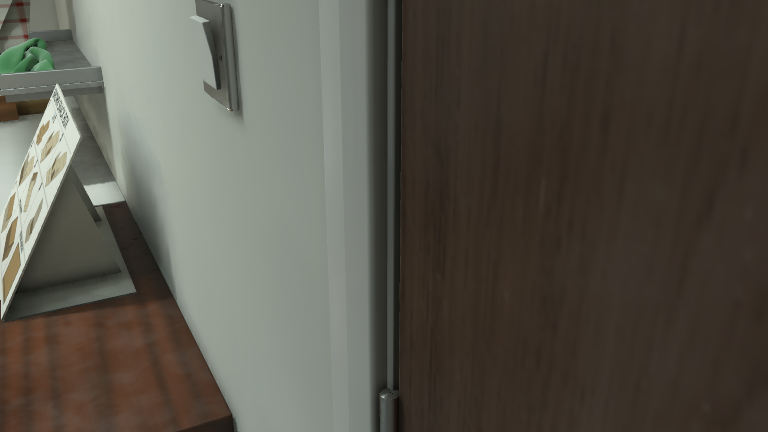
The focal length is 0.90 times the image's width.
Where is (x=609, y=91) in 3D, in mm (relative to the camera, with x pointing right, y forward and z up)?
(69, 210, 38)

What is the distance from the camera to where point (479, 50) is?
26.5 cm

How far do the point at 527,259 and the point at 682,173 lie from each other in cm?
8.1

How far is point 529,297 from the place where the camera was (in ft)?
0.870

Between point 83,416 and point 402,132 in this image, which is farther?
point 83,416

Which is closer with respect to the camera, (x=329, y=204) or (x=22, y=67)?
(x=329, y=204)

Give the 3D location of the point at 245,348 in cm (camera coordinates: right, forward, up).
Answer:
(-14.3, 71.5, -13.7)

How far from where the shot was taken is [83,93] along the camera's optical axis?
1508mm

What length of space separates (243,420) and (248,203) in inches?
12.38

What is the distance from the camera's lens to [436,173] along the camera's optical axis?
1.020ft

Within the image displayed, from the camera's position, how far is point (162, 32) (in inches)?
31.74

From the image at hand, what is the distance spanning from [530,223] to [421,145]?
8.0 cm

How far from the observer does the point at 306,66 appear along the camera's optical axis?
422mm

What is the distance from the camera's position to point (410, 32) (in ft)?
1.013

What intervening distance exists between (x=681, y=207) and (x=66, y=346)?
0.954m

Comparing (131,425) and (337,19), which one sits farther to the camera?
(131,425)

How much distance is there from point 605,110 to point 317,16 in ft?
0.736

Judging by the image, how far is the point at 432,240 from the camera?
0.325 metres

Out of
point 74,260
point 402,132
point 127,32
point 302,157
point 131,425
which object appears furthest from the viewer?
point 74,260

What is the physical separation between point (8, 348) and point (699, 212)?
100.2 cm

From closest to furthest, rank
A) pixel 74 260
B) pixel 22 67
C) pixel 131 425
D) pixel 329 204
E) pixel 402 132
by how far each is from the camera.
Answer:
pixel 402 132, pixel 329 204, pixel 131 425, pixel 74 260, pixel 22 67

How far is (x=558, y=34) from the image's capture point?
0.740 feet

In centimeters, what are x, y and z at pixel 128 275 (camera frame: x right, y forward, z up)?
(-42.9, 115.9, -10.0)
